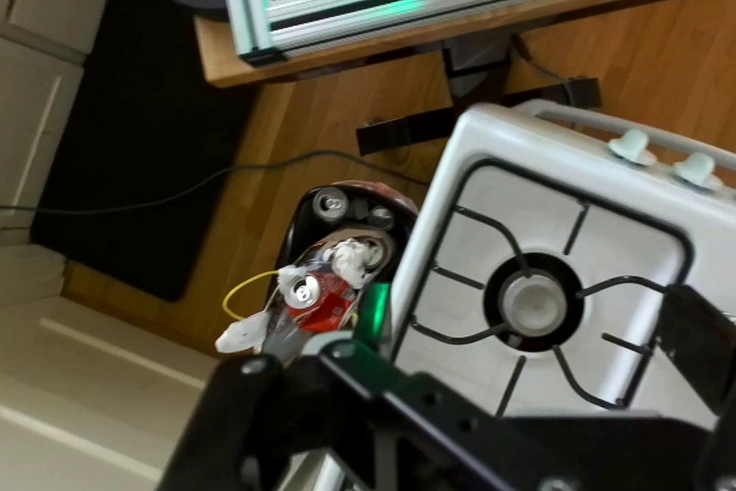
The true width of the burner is 99 millimetres.
